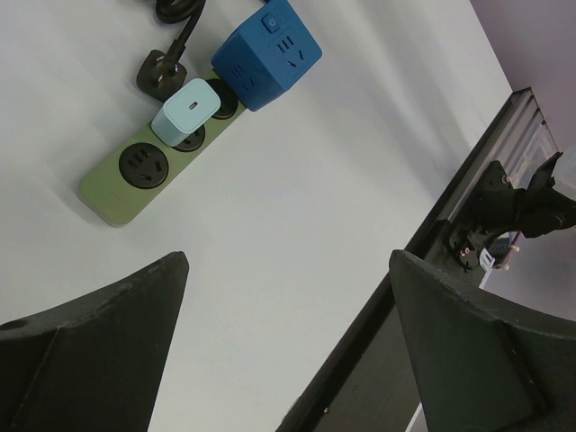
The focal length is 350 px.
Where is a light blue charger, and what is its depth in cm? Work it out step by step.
Pixel: (194, 103)
Edge pixels: (157, 135), (211, 89)
Size in pixels = √((211 − 157)² + (135 − 89)²) = 71 px
Real size ≈ 5.7 cm
Depth = focal length × real size / size in pixels = 350 × 5.7 / 71 = 28.1 cm
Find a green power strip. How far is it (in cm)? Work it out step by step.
Pixel: (117, 202)
Edge pixels: (140, 129), (180, 171)
Size in pixels = √((180 − 140)² + (171 − 129)²) = 58 px
Real size ≈ 4.4 cm
Depth = focal length × real size / size in pixels = 350 × 4.4 / 58 = 26.6 cm
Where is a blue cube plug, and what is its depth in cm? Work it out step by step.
Pixel: (271, 51)
Edge pixels: (230, 86), (302, 24)
Size in pixels = √((302 − 230)² + (86 − 24)²) = 95 px
Real size ≈ 7.9 cm
Depth = focal length × real size / size in pixels = 350 × 7.9 / 95 = 29.1 cm
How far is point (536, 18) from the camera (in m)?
0.60
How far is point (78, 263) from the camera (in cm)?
27.2
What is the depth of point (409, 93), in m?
0.49
